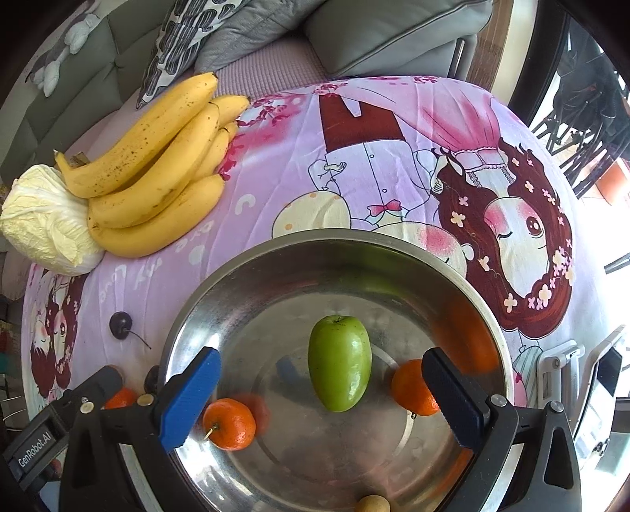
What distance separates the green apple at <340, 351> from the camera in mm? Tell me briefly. Roughly 124 millimetres from the viewpoint.
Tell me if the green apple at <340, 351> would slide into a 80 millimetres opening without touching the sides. yes
